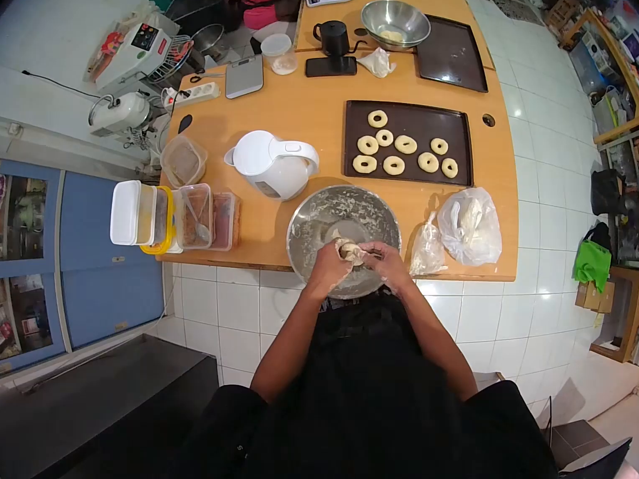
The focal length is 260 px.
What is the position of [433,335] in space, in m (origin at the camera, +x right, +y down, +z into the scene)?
(0.201, 0.165, 0.399)

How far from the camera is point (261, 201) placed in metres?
0.742

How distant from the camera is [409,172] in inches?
26.19

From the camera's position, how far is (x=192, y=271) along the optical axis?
154.0 centimetres

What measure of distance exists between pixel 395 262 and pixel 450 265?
0.859ft

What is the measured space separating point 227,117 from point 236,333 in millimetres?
1257

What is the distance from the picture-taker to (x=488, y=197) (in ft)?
1.968

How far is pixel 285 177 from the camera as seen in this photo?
0.618 metres

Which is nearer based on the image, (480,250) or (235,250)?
(480,250)

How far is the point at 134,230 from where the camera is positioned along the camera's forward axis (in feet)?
1.571

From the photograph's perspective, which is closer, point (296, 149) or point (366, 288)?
point (296, 149)

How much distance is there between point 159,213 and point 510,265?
38.81 inches

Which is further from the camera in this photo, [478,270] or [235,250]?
[235,250]

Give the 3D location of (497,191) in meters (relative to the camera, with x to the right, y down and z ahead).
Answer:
(0.517, -0.146, 0.615)

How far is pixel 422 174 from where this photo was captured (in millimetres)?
658

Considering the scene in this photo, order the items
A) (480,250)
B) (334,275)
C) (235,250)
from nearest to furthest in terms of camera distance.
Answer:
1. (334,275)
2. (480,250)
3. (235,250)

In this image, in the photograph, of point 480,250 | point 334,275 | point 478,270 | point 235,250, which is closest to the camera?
point 334,275

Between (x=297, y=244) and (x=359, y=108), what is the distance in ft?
1.406

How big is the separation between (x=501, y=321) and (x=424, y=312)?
1.281 m

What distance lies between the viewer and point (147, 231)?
53.4cm

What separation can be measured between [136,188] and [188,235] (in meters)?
0.212

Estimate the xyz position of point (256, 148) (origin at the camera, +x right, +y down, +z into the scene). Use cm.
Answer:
(-13.2, -19.2, 50.8)

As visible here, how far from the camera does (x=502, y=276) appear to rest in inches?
24.10
